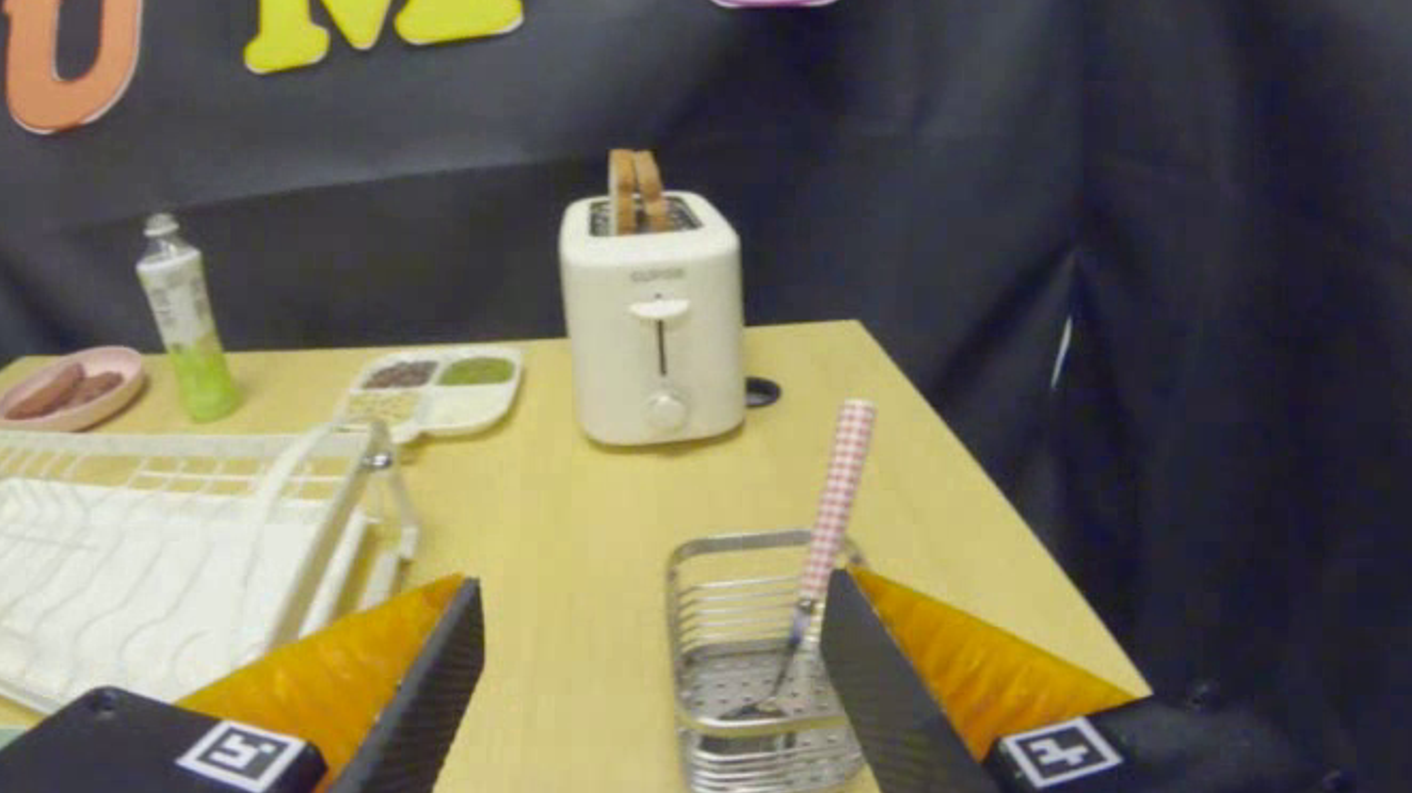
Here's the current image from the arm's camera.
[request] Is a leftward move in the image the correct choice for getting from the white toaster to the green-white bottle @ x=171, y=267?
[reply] Yes
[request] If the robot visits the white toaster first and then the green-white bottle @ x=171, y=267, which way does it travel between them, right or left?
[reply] Left
